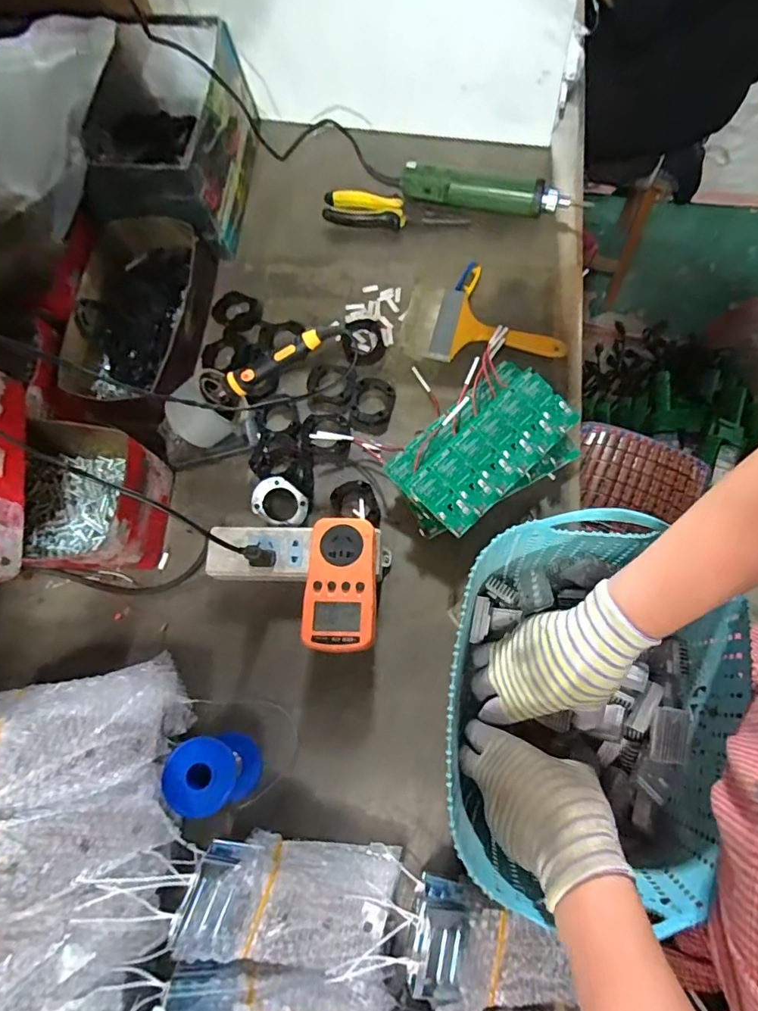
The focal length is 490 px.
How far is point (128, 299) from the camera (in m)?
0.546
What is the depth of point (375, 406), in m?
0.570
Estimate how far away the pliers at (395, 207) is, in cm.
62.7
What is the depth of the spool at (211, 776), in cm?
45.6
